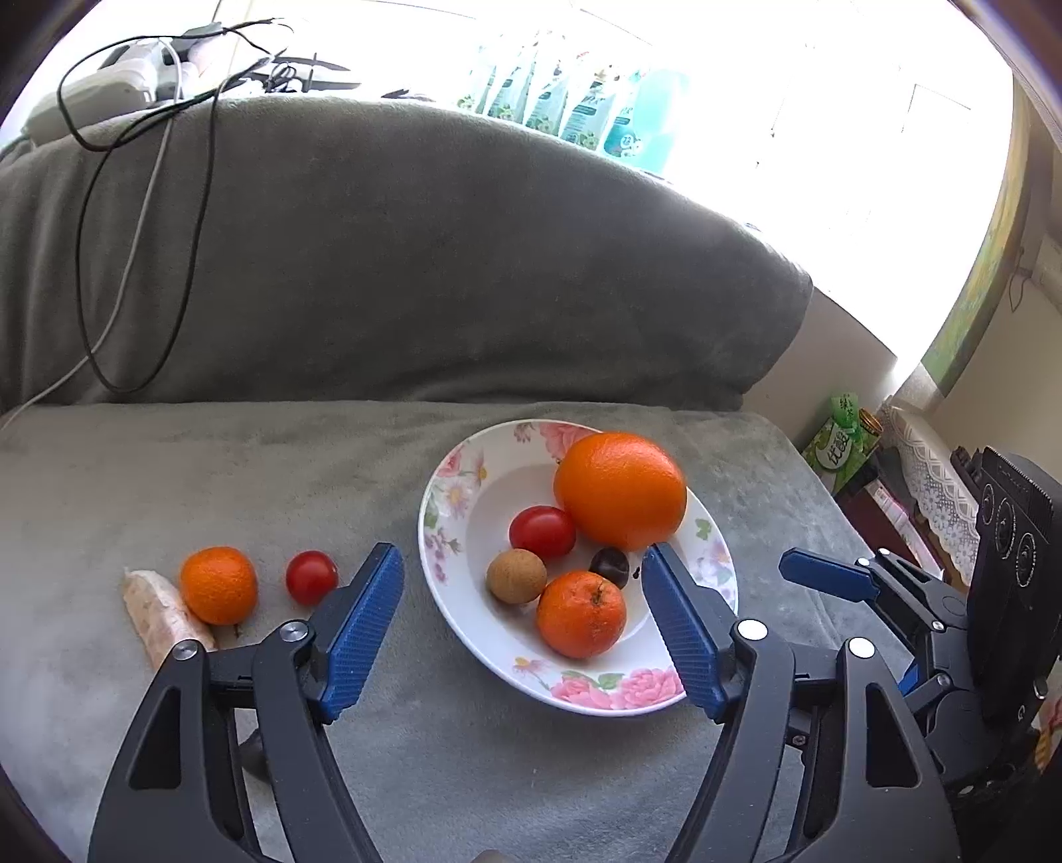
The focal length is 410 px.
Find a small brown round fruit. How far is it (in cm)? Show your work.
Pixel: (518, 576)
Edge pixels: (486, 576), (547, 576)
Size in pixels = 547 - 486 = 61 px
Actual size ≈ 2.8 cm
Depth = focal length · actual size / size in pixels = 410 · 2.8 / 61 = 18.8 cm
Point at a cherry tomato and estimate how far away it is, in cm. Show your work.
Pixel: (543, 532)
Edge pixels: (514, 519), (574, 543)
Size in pixels = √((574 - 514)² + (543 - 519)²) = 65 px
Actual size ≈ 3.3 cm
Depth = focal length · actual size / size in pixels = 410 · 3.3 / 65 = 20.8 cm
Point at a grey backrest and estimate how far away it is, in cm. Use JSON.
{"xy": [389, 249], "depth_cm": 22.1}
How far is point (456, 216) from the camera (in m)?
0.220
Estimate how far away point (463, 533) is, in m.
0.195
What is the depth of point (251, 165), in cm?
14.6
